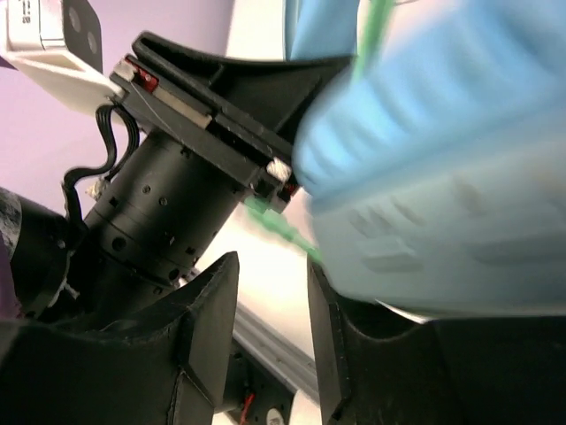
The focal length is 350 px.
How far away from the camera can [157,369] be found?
2.19 inches

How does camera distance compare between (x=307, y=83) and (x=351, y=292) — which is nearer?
(x=351, y=292)

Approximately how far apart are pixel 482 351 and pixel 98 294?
0.499 feet

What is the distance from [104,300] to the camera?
147 mm

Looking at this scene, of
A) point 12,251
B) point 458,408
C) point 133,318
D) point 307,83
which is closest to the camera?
point 458,408

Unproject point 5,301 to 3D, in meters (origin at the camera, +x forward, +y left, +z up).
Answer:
(0.111, 0.090, -0.028)

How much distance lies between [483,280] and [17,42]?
0.630 ft

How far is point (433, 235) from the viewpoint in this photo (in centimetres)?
7.0

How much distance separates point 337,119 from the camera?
0.079 metres

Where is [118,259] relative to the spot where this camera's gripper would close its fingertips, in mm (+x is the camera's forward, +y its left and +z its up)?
(1, 67, 0)

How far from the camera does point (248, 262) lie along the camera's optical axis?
1.533ft

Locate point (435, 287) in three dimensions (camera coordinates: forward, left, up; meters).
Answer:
(0.075, -0.033, -0.016)

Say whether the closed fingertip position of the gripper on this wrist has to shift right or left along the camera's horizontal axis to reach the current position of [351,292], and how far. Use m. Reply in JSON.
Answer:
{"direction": "right", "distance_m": 0.023}

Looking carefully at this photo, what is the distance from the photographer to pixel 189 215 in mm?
158

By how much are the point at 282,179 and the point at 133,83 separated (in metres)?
0.074

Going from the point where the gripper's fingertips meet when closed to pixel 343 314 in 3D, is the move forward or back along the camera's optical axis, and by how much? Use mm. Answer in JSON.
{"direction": "back", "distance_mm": 67}

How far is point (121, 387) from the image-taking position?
5.0 centimetres

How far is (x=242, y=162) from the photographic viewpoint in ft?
0.478

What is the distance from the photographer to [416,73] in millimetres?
61

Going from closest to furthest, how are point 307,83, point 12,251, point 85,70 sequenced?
1. point 12,251
2. point 85,70
3. point 307,83

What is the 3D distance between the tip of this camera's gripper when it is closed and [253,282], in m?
0.314

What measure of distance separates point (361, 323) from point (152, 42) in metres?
0.143

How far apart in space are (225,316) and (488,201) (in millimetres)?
82

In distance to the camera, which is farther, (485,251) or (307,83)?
(307,83)

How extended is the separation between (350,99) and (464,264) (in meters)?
0.041

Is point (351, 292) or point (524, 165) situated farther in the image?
point (351, 292)

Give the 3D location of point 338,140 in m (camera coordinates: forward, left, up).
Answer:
(0.080, -0.012, 0.017)
